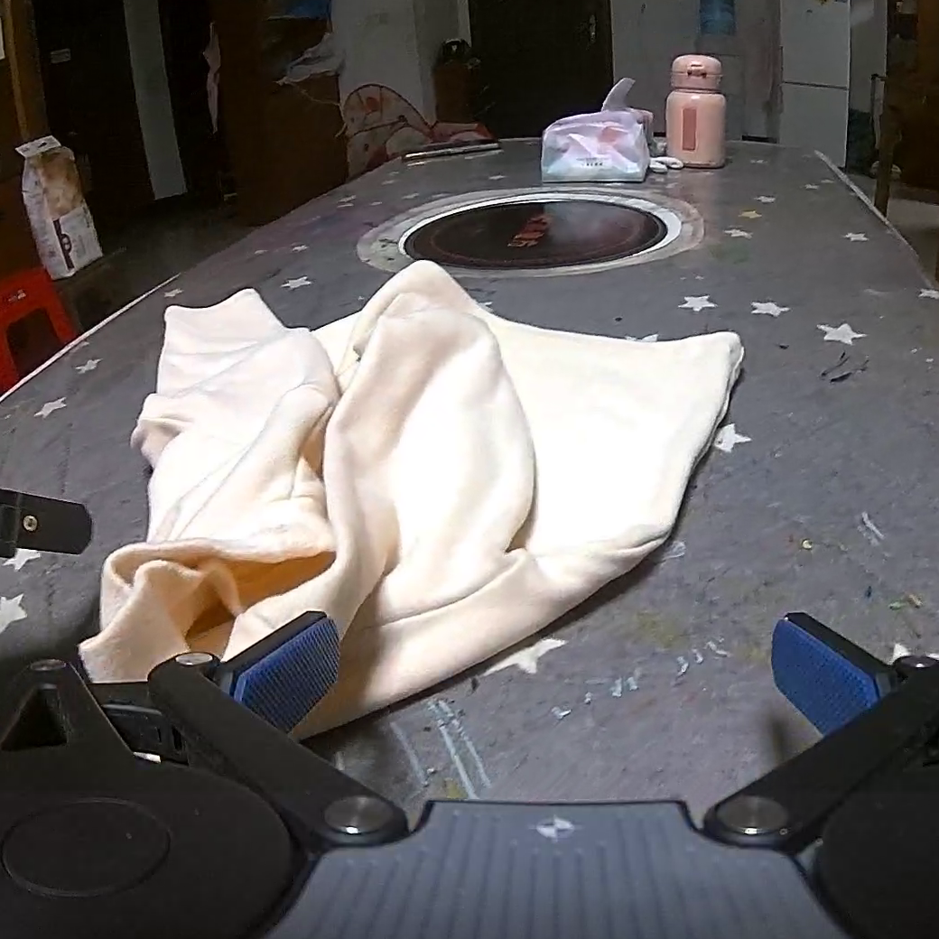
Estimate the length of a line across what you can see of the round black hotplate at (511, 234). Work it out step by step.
Physical span ~ 23.9 cm
Edges: (404, 239), (669, 228)
Span in pixels = sqrt((669 - 404)**2 + (239 - 228)**2) = 265 px
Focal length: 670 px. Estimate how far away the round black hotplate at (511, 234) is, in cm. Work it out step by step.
Depth = focal length * physical span / span in pixels = 670 * 23.9 / 265 = 60.4 cm
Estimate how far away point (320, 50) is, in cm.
347.5
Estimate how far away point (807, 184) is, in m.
0.73
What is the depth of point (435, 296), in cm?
35.9
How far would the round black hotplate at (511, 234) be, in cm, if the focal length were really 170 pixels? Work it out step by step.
Depth = focal length * physical span / span in pixels = 170 * 23.9 / 265 = 15.3 cm
